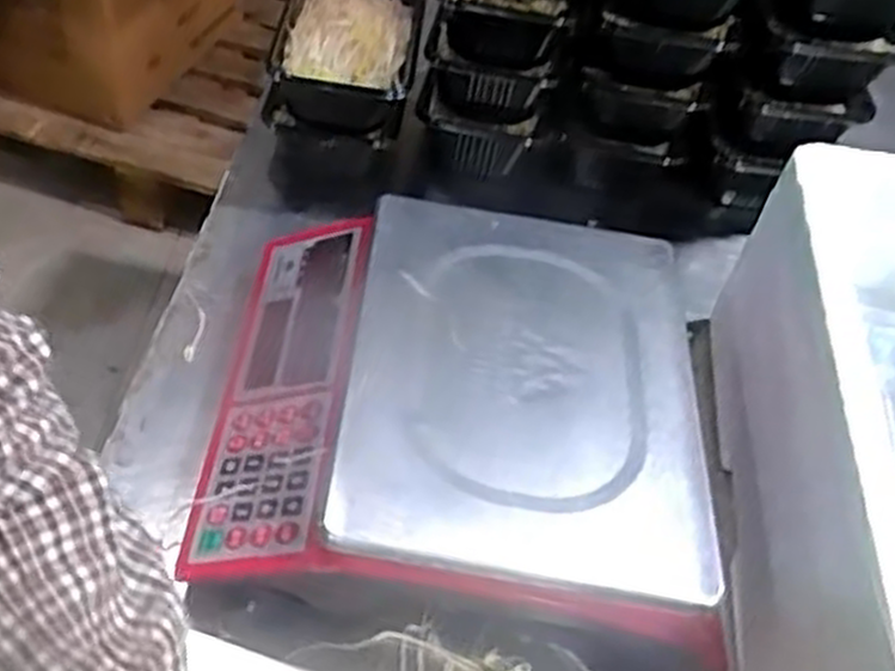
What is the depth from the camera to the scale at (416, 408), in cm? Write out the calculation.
Edges: (192, 496), (725, 589)
True size across the line of sight ≈ 36.0 cm
Apparent size = √((725 − 192)² + (589 − 496)²) = 541 px
Focal length ≈ 950 px
Distance from the camera = focal length × true size ÷ apparent size = 950 × 36.0 ÷ 541 = 63.2 cm
